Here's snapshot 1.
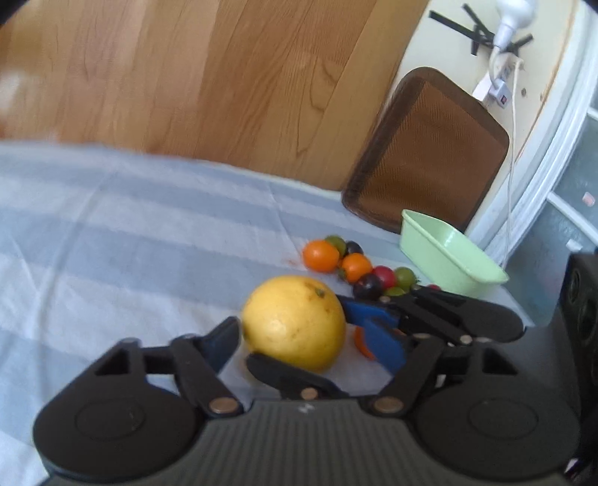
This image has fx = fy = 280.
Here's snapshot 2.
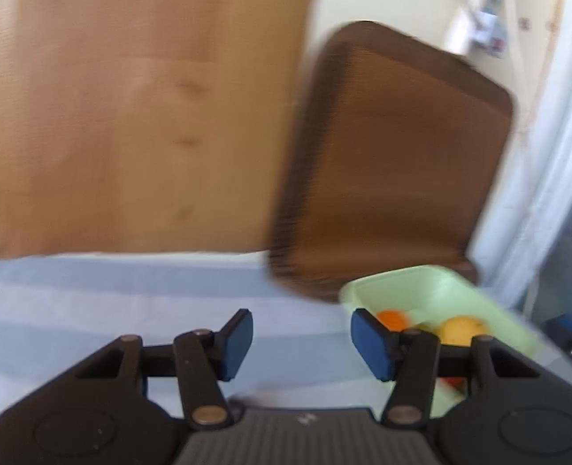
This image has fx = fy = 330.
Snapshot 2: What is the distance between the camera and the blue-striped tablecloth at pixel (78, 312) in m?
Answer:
around 0.258 metres
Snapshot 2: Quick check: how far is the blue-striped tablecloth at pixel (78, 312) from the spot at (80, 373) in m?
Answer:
around 0.238 metres
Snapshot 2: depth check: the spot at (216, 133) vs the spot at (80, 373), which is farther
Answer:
the spot at (216, 133)
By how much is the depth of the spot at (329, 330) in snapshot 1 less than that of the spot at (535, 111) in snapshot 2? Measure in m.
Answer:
0.304 metres
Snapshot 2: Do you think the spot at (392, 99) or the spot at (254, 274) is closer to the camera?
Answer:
the spot at (392, 99)
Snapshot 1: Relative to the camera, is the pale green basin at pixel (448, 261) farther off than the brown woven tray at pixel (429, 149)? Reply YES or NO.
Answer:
NO
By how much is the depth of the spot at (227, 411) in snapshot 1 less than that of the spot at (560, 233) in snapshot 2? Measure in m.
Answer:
0.372 metres
